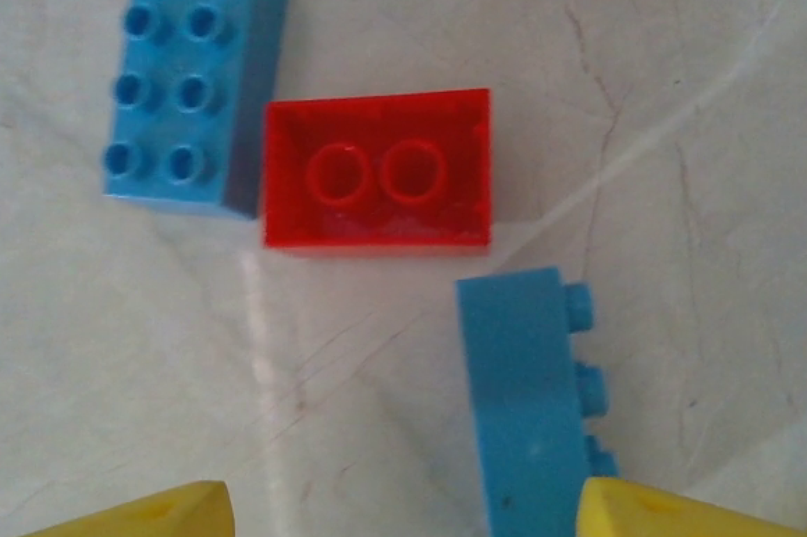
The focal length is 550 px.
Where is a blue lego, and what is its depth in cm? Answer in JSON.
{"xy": [202, 27], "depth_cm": 12.5}
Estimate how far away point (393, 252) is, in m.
0.124
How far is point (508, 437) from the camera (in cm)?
9.7
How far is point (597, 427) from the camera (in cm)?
12.4
